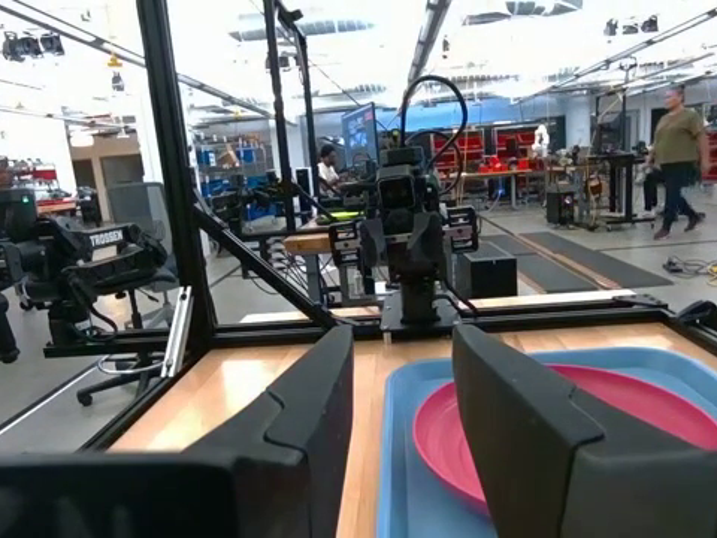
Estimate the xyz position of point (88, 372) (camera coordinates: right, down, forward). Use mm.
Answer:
(-1625, 627, 2933)

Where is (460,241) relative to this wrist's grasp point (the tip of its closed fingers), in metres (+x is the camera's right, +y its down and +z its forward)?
(0.121, -0.054, 0.519)

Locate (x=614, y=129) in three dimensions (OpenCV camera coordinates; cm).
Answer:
(273.0, -148.6, 509.4)

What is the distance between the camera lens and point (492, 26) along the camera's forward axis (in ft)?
16.67

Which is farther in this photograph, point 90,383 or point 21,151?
point 21,151

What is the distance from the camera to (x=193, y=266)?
30.25 inches

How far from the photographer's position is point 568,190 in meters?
5.14

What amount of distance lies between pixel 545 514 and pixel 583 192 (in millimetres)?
5638

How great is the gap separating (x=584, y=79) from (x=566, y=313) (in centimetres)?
549.1

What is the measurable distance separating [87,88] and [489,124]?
4.17 meters

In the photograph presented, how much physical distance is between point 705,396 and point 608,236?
4852 mm

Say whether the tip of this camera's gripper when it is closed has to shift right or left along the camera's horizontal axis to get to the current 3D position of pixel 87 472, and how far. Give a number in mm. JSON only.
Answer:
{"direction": "left", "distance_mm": 31}

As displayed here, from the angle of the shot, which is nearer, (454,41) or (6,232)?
(6,232)

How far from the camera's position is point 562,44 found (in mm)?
5158

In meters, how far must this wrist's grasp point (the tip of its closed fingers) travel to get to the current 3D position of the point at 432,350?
0.59

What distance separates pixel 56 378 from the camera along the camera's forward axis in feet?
9.64

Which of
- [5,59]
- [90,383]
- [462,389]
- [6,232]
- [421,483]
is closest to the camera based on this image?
[462,389]

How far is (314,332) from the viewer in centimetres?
76.5

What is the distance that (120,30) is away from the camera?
479.0cm

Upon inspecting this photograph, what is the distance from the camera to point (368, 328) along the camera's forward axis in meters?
0.75

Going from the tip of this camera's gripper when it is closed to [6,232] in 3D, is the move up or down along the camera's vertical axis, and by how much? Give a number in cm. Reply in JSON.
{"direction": "up", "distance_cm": 7.4}

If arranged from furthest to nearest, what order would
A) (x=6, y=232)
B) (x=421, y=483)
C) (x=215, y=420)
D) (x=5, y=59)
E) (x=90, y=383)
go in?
(x=5, y=59) → (x=90, y=383) → (x=6, y=232) → (x=215, y=420) → (x=421, y=483)

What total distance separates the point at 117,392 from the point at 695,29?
633.5 cm

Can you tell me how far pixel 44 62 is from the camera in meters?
4.64

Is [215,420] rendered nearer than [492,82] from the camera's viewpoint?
Yes

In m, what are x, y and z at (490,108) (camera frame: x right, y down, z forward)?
(1.464, -1.773, 5.329)

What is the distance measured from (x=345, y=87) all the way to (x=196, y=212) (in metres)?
4.72
